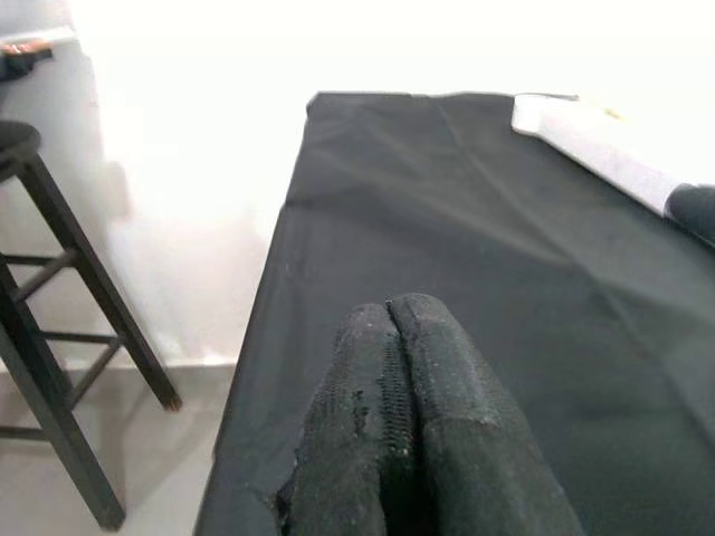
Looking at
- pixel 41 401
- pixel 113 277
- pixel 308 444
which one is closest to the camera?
pixel 308 444

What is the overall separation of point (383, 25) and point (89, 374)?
2.683ft

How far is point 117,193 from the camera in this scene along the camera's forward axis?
86.3 cm

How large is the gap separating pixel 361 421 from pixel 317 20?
0.795 meters

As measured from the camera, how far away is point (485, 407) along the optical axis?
0.063 meters

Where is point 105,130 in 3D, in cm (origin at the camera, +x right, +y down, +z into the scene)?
(-45.8, -24.3, 80.9)

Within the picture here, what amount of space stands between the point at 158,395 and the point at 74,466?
0.811 ft

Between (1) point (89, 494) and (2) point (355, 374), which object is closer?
(2) point (355, 374)

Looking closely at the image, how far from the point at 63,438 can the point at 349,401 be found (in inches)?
35.90

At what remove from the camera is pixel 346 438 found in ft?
0.198

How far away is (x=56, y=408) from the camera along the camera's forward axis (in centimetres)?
75.7

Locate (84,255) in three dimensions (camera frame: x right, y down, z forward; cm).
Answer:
(-50.4, -2.1, 82.2)

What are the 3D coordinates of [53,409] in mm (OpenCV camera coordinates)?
(-515, 237, 754)

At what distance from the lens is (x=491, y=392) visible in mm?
66

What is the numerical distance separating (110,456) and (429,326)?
1108 mm

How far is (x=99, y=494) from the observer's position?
0.836m

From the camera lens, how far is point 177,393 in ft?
3.540

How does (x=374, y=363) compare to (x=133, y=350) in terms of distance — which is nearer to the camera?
(x=374, y=363)

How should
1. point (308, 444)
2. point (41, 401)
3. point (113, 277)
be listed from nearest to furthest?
point (308, 444)
point (41, 401)
point (113, 277)

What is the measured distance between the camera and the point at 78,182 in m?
0.850

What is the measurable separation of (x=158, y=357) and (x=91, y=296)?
23.8 centimetres

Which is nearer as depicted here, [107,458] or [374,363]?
[374,363]

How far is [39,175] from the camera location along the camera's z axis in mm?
743
